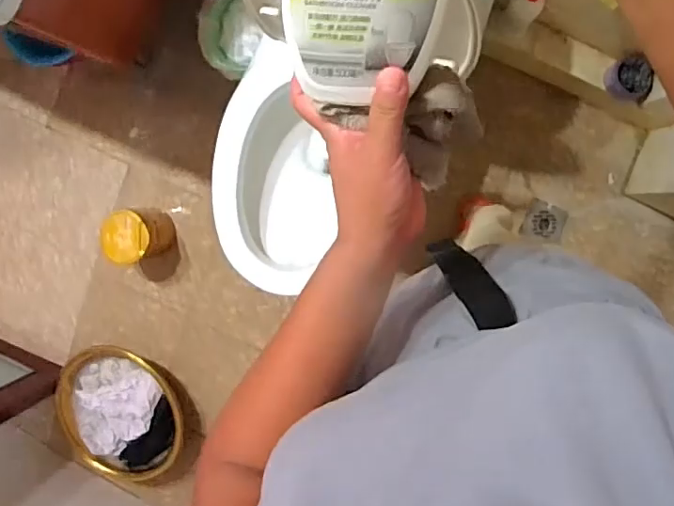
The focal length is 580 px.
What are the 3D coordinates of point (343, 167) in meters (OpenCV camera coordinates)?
(0.004, -0.055, 0.369)

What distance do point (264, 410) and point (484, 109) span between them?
109.0 cm

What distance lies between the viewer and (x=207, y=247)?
1455 mm

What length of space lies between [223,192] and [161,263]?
1.833 ft

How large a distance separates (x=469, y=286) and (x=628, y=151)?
1096mm

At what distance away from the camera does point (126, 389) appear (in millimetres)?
1403

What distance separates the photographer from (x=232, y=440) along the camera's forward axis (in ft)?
1.25

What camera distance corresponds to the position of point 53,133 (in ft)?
4.79

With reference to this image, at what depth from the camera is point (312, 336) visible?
1.241ft

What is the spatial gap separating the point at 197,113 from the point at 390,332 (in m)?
1.18

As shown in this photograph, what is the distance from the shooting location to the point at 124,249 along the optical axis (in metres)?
1.27

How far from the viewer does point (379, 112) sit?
33.8 cm

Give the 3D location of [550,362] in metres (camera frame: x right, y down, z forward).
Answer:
(0.103, 0.054, 0.263)

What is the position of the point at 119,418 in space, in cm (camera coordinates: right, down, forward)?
(-58.6, 45.0, 143.1)

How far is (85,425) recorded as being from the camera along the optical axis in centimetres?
142.8

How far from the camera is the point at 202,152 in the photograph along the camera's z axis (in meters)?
1.48
